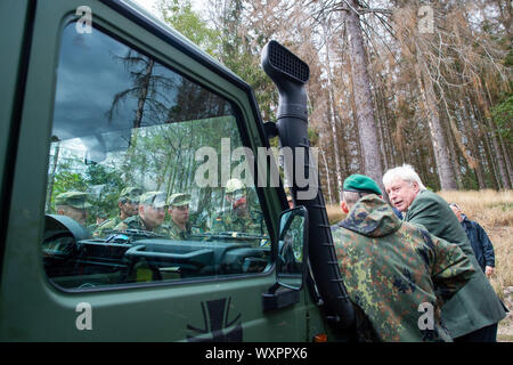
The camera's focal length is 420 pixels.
<question>how far away is the soldier in camouflage uniform at (395, 267) from the camera in this shot
(Unit: m)</question>
<answer>1.80 meters.</answer>
<question>distance camera the spot at (30, 187)
(Unit: m)</question>
<answer>0.99 meters.</answer>
<question>What's the depth to the black snorkel air intake in m?</question>
<answer>1.63 meters.</answer>
<question>Find the difference in distance from the camera, the man with white hair at (445, 224) versus the spot at (291, 221). (Unit: m)</question>
<answer>0.82 meters.</answer>
